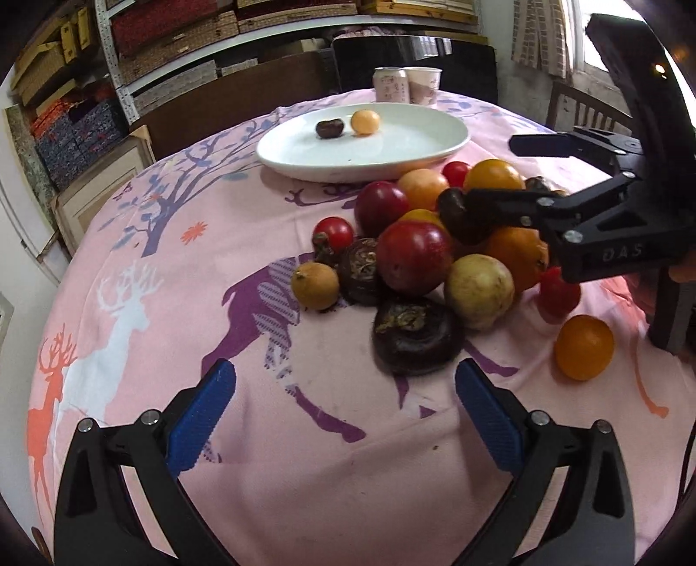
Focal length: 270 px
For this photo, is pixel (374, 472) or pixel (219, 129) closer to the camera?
pixel (374, 472)
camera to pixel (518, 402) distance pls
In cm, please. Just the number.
7.1
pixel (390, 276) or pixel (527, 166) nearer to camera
pixel (390, 276)
